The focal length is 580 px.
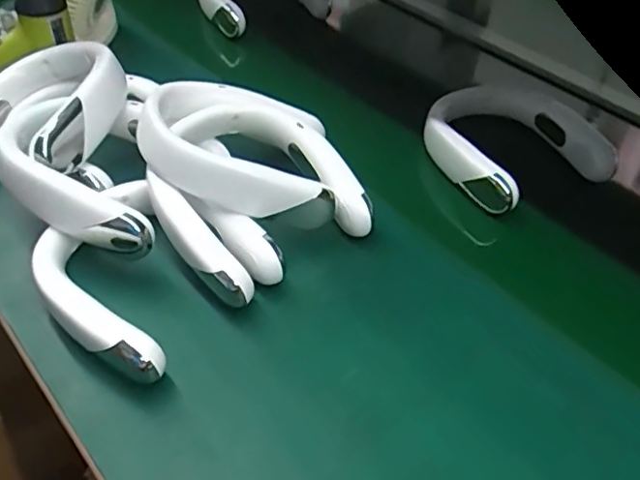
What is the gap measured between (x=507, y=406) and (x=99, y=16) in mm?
776

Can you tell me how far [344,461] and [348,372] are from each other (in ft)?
0.261

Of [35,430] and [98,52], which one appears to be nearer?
[98,52]

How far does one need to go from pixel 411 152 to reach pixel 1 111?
499mm

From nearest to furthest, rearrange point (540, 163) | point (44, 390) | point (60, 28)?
point (44, 390) → point (60, 28) → point (540, 163)

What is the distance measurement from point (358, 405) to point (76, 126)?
0.400m

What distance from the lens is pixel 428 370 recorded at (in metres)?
0.516

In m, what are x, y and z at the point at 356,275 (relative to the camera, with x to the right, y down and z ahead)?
(0.038, 0.036, 0.595)

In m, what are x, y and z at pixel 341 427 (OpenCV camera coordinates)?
(0.018, 0.154, 0.479)

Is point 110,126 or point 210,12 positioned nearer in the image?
point 110,126

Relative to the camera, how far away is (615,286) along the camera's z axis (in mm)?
711

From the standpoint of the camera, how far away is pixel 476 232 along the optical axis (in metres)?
0.694

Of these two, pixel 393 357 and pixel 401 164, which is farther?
pixel 401 164

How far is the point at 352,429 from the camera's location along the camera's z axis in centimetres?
47.8

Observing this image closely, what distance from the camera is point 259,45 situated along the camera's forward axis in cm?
96.4

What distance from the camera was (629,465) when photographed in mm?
464

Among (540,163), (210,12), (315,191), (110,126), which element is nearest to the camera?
(315,191)

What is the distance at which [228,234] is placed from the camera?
55.9 cm

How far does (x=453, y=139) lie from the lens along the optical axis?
2.285 ft

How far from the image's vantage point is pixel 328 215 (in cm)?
60.5

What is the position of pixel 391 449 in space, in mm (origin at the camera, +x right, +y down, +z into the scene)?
(58, 169, 468)

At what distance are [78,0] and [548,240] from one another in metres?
0.702

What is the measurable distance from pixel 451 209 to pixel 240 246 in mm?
287
